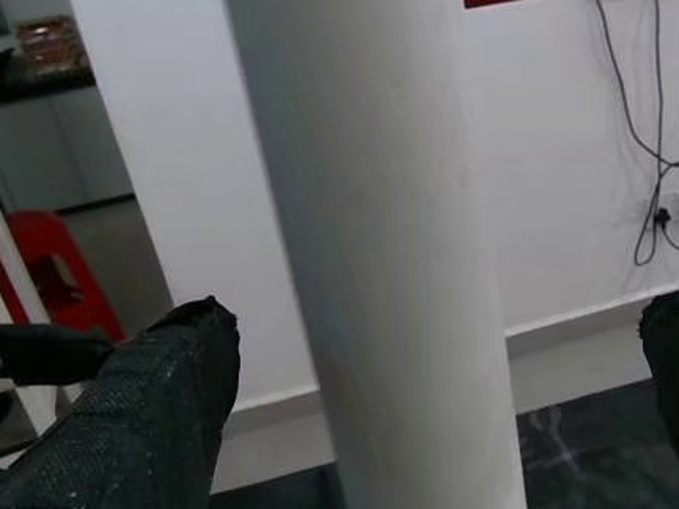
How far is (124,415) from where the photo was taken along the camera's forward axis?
0.236ft

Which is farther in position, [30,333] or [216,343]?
[30,333]

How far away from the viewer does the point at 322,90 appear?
3.74 inches

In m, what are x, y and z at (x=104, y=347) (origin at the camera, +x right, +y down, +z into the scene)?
(-0.100, 0.040, 0.281)

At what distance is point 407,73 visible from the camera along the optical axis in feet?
0.314

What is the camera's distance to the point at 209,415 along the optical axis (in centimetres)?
9.0

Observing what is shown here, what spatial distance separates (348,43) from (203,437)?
5.9 centimetres

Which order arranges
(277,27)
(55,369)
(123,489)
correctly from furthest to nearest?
(55,369), (277,27), (123,489)

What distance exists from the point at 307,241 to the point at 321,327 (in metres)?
0.016

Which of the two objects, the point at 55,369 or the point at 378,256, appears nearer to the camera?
the point at 378,256

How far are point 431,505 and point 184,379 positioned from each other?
5.9cm

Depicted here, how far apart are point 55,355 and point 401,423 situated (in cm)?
22.1

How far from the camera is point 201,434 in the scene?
3.44 inches

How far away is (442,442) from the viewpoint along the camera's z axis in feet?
0.375

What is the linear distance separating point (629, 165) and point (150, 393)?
1.442m

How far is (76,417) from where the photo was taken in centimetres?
7.2

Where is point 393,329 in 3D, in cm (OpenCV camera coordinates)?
(0.9, 1.3, 10.6)

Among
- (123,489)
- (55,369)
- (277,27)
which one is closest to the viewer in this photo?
(123,489)

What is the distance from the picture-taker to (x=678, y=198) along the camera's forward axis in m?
1.392

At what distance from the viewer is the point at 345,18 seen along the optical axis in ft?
0.301

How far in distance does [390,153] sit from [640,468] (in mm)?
248

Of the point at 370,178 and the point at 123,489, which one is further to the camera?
the point at 370,178

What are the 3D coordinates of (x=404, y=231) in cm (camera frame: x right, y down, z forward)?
(1.1, -0.4, 10.2)
